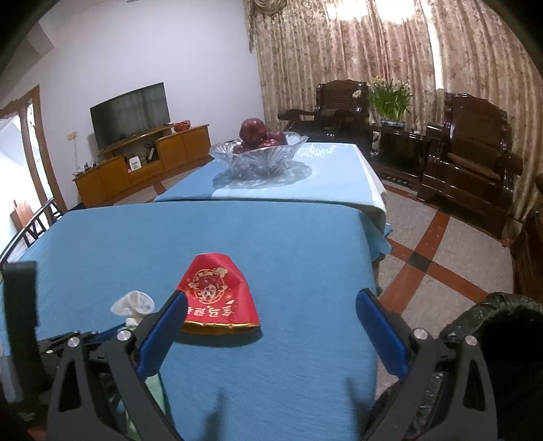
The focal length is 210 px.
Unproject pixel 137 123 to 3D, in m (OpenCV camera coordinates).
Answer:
(-1.839, -1.466, 2.135)

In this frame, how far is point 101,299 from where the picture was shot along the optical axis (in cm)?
22.3

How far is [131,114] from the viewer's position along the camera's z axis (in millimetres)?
2017

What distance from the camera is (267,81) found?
120.44 inches

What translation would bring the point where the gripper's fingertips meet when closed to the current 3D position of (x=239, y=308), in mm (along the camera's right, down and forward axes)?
(-31, 34, 51)

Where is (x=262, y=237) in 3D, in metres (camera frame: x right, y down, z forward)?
(-0.014, 0.010, 0.310)

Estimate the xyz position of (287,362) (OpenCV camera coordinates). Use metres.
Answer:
(0.014, 0.112, 0.153)

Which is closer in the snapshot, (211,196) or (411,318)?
(211,196)

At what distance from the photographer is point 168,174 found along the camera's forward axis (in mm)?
2597

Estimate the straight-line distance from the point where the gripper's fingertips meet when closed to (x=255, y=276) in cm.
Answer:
11.9

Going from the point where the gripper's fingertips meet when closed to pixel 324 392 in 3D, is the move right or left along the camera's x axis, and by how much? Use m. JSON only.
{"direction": "right", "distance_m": 0.041}

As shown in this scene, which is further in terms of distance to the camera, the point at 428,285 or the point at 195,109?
the point at 195,109

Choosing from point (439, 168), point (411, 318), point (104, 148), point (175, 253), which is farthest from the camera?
point (104, 148)

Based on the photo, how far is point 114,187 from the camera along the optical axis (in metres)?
2.147

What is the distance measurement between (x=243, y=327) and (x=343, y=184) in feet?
1.247

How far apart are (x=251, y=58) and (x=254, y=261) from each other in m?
4.158

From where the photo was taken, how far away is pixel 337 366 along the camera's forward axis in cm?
14.2

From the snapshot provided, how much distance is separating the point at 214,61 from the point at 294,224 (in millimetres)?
3689

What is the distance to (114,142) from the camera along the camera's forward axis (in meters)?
2.013

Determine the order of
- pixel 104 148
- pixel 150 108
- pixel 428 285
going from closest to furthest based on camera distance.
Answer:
1. pixel 428 285
2. pixel 104 148
3. pixel 150 108

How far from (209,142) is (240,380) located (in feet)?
10.457

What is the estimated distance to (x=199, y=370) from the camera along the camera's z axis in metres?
0.149

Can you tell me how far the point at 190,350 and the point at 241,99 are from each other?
152.63 inches

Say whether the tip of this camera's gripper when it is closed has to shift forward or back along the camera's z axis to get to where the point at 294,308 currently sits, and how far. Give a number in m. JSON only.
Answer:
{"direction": "forward", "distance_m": 0.073}

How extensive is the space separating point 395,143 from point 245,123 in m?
1.920

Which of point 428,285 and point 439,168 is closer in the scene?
point 428,285

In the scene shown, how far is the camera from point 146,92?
2.006m
